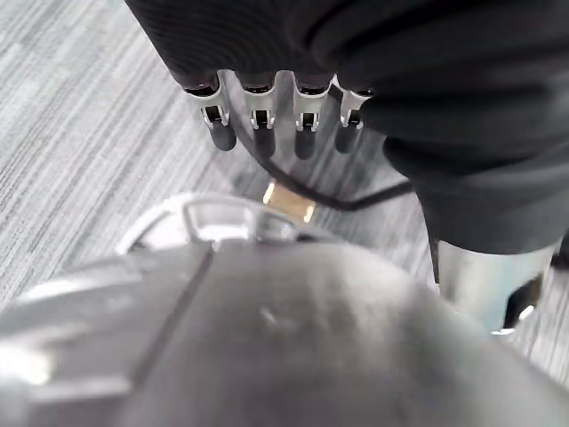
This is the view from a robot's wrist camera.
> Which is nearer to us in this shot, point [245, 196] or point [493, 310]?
point [493, 310]
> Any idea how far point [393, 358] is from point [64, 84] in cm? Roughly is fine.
roughly 72 centimeters
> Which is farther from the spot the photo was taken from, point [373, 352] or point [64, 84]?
point [64, 84]
